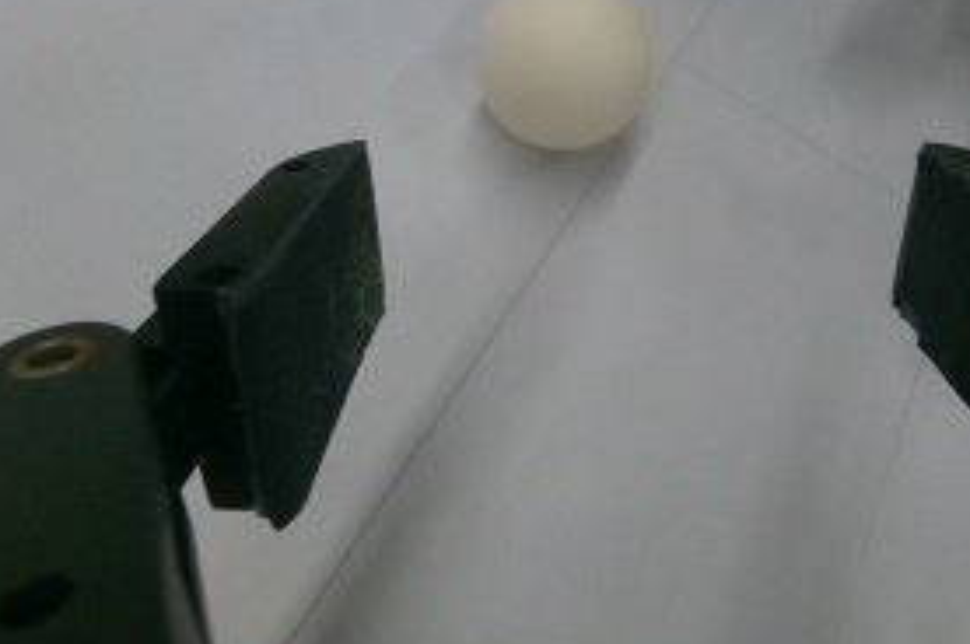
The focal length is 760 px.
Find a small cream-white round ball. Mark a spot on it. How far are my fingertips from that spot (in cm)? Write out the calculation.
Where the fingertips would meet: at (624, 226), depth ≈ 10.8 cm
Small cream-white round ball: at (562, 61), depth ≈ 16.1 cm
Forward = object depth - fingertip depth = 16.1 - 10.8 = 5.3 cm
Right of the fingertips ≈ -1.1 cm
Down from the fingertips ≈ -3.7 cm
Straight-line distance = √(forward² + right² + down²) = √(5.3² + (-1.1)² + (-3.7)²) = 6.6 cm
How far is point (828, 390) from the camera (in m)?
0.178
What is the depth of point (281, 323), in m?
0.080
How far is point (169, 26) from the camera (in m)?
0.177
